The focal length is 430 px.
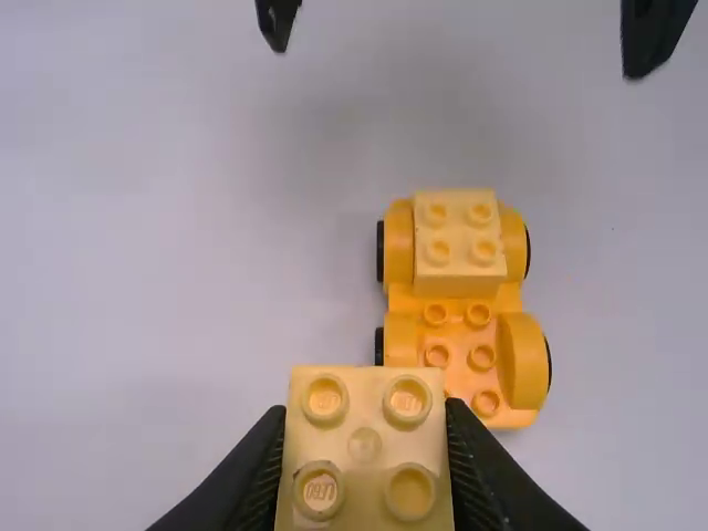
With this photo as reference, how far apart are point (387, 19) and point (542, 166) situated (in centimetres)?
14.7

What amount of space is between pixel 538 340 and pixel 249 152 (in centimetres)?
17.2

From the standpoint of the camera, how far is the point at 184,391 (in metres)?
0.175

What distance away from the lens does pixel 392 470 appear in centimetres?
8.0

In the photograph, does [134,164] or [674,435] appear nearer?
[674,435]

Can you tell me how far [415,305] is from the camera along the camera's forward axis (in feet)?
0.546

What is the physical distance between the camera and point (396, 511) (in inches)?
2.95

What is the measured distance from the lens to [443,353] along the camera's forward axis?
15.7 centimetres

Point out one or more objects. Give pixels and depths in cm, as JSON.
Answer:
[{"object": "pale yellow block", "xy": [365, 444], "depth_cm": 8.3}]

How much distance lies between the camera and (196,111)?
24.8 cm

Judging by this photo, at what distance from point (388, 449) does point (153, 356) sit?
13.7 centimetres

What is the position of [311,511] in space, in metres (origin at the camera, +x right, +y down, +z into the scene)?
(-0.009, 0.043, 0.077)

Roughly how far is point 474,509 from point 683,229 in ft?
0.646

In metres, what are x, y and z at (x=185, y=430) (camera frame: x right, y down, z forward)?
(-0.070, 0.063, 0.168)

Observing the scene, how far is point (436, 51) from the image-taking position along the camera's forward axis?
26.4 cm

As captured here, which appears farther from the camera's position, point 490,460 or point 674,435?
point 674,435

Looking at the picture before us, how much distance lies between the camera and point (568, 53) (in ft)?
0.848

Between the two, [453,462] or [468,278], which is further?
[468,278]
